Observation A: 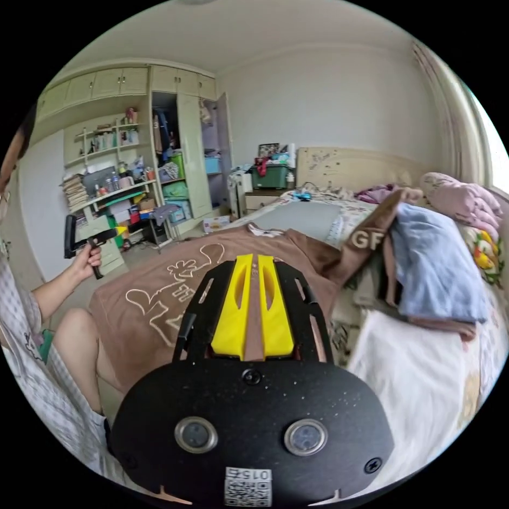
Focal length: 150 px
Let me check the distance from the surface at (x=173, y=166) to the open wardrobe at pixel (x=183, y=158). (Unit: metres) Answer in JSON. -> {"value_m": 0.23}
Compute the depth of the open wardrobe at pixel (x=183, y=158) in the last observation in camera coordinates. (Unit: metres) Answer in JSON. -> {"value_m": 2.23}
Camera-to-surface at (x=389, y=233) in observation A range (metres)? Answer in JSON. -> {"value_m": 0.37}
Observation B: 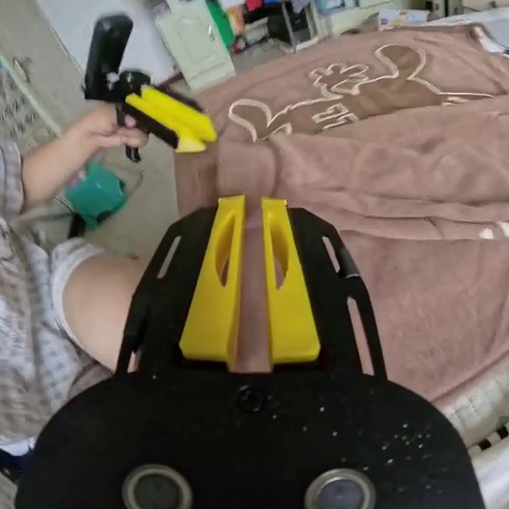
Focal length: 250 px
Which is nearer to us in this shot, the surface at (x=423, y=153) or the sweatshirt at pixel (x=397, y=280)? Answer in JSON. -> {"value": "sweatshirt at pixel (x=397, y=280)"}
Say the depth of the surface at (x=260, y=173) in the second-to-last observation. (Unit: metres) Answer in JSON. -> {"value_m": 2.22}
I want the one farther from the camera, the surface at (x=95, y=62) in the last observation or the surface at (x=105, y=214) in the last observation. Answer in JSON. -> {"value": "surface at (x=105, y=214) in the last observation"}
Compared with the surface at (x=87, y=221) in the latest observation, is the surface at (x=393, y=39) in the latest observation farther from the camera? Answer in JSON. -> {"value": false}
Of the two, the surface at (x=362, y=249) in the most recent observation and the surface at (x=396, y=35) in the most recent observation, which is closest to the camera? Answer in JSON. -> {"value": "surface at (x=362, y=249) in the most recent observation"}
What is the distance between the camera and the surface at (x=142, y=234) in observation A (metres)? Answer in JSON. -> {"value_m": 2.46}
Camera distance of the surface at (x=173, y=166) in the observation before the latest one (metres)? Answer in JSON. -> {"value_m": 2.15}
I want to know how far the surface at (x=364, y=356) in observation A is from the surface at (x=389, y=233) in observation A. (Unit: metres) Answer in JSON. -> {"value_m": 0.38}
